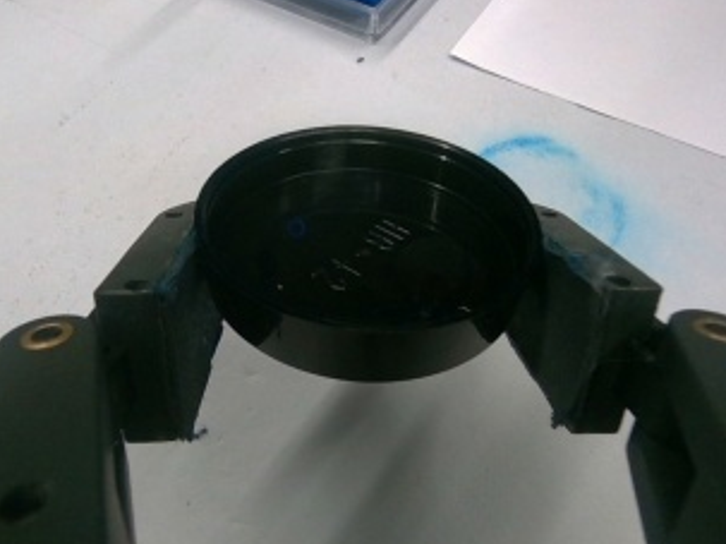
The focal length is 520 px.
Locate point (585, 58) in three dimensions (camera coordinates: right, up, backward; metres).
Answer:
(0.077, 0.074, -0.184)

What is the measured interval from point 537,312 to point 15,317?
14.5 cm

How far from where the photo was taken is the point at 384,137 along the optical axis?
0.10m

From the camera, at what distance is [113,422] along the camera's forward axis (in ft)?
0.20

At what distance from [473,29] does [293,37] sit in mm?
67

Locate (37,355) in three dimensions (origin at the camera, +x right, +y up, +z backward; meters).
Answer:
(-0.042, -0.011, -0.065)

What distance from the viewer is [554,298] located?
0.09m

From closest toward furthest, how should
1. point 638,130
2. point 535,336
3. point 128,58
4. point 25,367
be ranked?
point 25,367
point 535,336
point 638,130
point 128,58

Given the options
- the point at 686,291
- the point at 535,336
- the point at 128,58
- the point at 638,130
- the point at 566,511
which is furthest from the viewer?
the point at 128,58

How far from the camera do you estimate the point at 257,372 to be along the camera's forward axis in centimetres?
13.8

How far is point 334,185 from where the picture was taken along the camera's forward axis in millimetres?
105

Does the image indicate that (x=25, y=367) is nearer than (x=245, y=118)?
Yes

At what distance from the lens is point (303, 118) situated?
0.586 feet

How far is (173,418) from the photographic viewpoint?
0.250ft

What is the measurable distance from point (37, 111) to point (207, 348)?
15.5 cm

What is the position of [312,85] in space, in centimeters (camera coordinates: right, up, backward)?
(-1.8, 6.7, -18.6)

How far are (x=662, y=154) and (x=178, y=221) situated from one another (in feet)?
0.48

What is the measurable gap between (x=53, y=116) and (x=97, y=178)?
0.04 meters

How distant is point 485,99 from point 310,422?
12.0 cm

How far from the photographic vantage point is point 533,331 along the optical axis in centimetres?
9.3

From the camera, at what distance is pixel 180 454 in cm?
12.9

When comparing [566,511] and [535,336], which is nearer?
[535,336]

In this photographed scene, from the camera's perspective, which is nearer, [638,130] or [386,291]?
[386,291]
